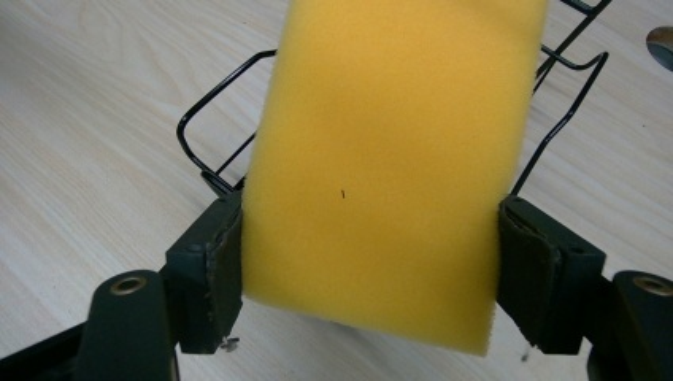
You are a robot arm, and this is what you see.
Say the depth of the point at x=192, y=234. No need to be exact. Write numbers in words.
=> seventy-four millimetres
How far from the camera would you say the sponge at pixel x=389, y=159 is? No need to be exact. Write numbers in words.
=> eighty-eight millimetres
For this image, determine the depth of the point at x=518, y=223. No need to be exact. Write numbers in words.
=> eighty-two millimetres
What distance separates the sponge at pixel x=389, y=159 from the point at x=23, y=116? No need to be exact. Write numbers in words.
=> two hundred fifty-seven millimetres
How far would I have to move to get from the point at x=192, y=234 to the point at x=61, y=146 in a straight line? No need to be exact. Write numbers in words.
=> two hundred three millimetres
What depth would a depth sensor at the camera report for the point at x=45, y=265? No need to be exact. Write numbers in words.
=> one hundred eighty-eight millimetres
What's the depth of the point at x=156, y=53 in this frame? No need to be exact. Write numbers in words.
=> two hundred forty-four millimetres
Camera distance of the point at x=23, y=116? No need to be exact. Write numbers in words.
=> two hundred twenty-one millimetres
